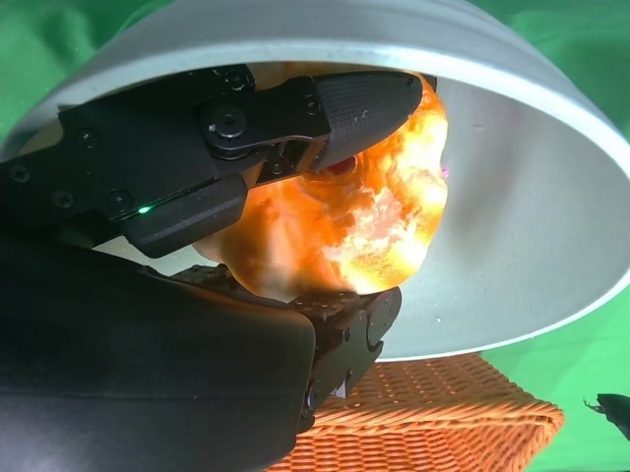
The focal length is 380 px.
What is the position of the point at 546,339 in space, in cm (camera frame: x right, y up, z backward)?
(19.7, -9.1, -32.8)

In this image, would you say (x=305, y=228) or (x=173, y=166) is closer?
(x=173, y=166)

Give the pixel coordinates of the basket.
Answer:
[443, 424]

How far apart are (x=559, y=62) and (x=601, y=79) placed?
28 mm

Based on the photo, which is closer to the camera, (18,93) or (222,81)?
(222,81)

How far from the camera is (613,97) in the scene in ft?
0.68

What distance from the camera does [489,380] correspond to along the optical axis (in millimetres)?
290

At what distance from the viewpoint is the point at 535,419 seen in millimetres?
256

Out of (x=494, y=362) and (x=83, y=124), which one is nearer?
(x=83, y=124)

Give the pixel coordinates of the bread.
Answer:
[379, 221]

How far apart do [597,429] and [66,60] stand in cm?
58.8

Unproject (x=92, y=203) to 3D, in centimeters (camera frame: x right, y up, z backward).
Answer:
(-4.0, 0.6, -6.6)

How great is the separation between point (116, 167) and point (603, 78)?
240 millimetres

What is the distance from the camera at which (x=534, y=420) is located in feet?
0.84

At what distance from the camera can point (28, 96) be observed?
0.18 m

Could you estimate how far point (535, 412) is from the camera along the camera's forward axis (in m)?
0.25

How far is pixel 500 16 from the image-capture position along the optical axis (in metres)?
0.18

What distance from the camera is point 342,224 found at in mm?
112
